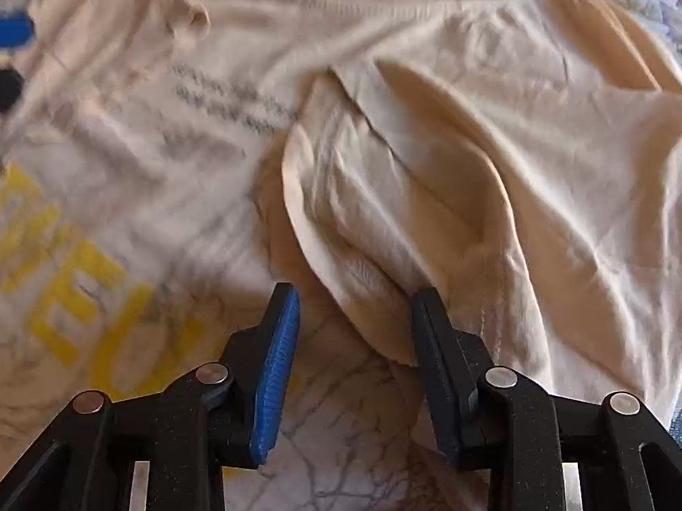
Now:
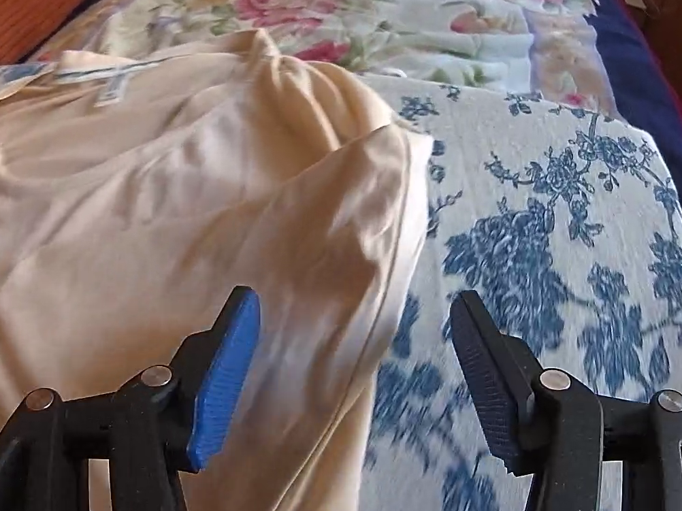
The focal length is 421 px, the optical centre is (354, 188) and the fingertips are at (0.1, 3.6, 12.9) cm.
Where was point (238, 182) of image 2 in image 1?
[560, 59]
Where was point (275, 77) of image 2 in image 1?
out of view
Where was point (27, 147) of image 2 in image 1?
out of view
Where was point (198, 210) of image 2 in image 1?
[533, 67]
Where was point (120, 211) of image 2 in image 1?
[447, 46]
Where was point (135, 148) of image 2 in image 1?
[446, 1]
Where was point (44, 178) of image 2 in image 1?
out of view
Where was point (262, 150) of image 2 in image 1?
[571, 43]
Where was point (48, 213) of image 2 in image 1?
[351, 30]
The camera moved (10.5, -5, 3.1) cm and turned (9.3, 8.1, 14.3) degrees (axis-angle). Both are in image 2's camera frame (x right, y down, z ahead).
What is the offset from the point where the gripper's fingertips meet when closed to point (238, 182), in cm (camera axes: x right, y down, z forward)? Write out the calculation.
Same point in image 1: (560, 59)
Lens distortion: too large to triangulate
Estimated depth ~ 16.9 cm
Right of the camera ~ -4.8 cm
Down from the camera ~ -0.3 cm
From the fingertips = (right, down, depth) - fingertips = (-4.8, -0.3, 16.9) - (0.1, 3.6, 12.9) = (-4.9, -3.9, 4.0) cm
Between the fingers? no
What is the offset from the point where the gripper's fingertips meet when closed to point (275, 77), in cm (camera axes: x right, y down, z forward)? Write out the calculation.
Same point in image 1: out of view, so can't triangulate
Estimated depth ~ 20.7 cm
Right of the camera ~ -4.0 cm
Down from the camera ~ -5.7 cm
From the fingertips = (right, down, depth) - fingertips = (-4.0, -5.7, 20.7) - (0.1, 3.6, 12.9) = (-4.1, -9.3, 7.8) cm
Between the fingers? no
